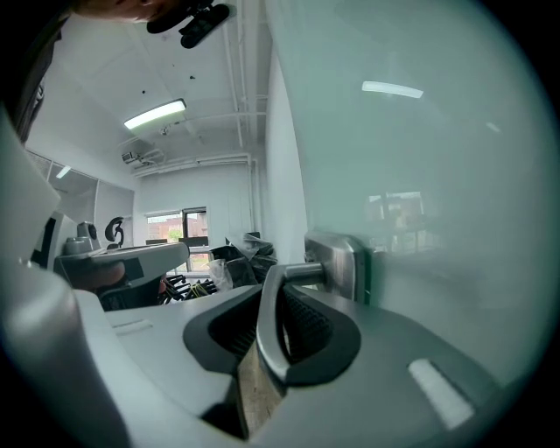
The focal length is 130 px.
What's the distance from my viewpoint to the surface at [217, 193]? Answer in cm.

315.8

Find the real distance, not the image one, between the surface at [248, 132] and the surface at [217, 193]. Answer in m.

1.772

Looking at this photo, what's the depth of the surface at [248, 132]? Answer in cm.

297.8

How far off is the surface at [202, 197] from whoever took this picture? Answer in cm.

309.2

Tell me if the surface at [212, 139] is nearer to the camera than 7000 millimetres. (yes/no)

Yes.

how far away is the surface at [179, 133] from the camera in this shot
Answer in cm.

252.4

